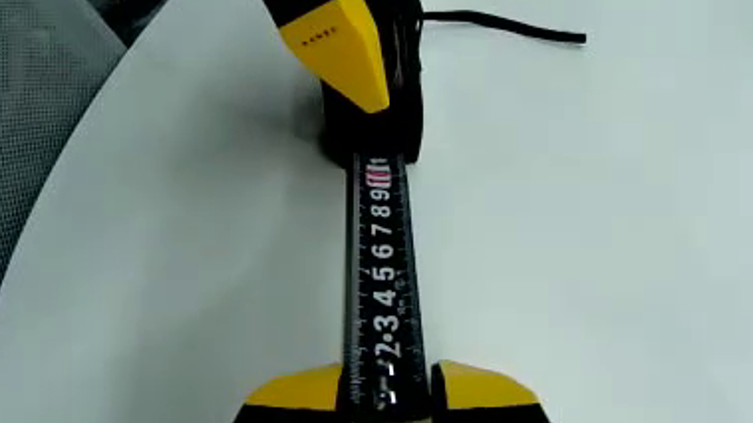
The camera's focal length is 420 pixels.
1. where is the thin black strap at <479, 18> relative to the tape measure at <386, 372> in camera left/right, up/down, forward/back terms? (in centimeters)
Right: 6.5 cm / up: 17.1 cm / forward: 18.5 cm
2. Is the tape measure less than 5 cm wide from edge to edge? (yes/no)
Yes
